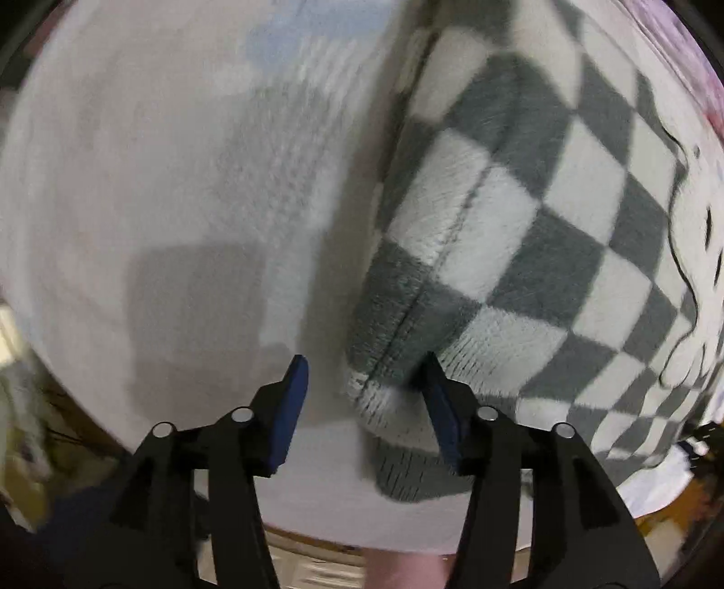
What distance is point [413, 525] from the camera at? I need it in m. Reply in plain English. 0.210 metres or so.
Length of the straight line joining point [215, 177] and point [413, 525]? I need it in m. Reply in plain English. roughly 0.351 metres
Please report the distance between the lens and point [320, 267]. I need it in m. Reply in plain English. The camera is 0.162 metres from point [320, 267].
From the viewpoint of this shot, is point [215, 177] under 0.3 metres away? yep
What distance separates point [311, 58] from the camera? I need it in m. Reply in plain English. That's 0.126 metres.
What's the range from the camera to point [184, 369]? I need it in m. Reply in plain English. Looks like 0.177 metres.
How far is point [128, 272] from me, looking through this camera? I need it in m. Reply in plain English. It's 0.162 metres away.
